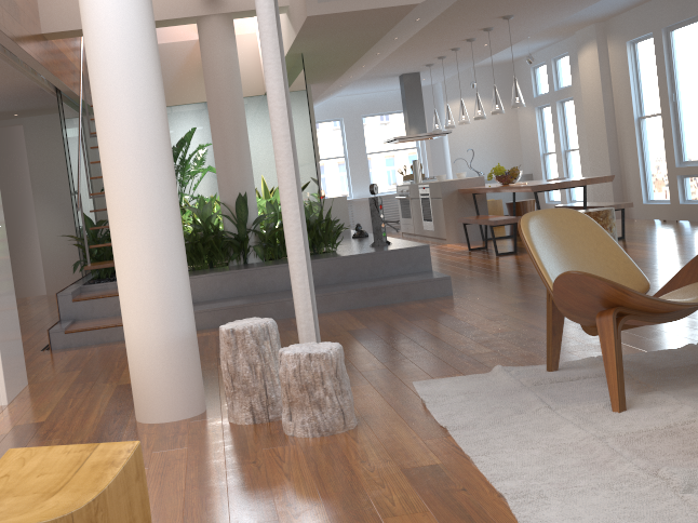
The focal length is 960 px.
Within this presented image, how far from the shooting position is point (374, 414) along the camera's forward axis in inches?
157

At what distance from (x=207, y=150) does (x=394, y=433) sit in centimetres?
947

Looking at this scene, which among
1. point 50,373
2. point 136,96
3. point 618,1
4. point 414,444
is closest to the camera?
point 414,444

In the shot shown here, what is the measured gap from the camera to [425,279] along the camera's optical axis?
24.5 feet

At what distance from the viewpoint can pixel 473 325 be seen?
19.5 feet

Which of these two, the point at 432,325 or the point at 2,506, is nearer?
the point at 2,506

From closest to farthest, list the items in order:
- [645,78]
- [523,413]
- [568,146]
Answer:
1. [523,413]
2. [645,78]
3. [568,146]

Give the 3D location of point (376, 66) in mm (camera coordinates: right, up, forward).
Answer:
(378, 2714, 13347)

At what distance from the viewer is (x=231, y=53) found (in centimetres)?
838

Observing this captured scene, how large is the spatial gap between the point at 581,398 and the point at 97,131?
2.37 meters

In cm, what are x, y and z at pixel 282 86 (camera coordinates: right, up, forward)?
(-31, 81, 442)

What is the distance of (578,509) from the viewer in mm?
2663

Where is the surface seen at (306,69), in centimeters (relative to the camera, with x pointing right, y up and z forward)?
(-47, 212, 1055)

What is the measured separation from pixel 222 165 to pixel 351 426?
500cm

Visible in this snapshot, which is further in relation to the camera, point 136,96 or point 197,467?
point 136,96

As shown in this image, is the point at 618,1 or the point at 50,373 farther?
the point at 618,1

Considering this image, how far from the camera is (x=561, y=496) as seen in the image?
2764mm

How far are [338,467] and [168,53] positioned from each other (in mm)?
10006

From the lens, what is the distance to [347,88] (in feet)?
51.8

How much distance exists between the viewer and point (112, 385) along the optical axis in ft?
17.5

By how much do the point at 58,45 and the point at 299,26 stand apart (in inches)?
106

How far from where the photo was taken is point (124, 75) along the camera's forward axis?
4.15 metres

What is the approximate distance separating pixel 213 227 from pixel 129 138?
14.1 feet
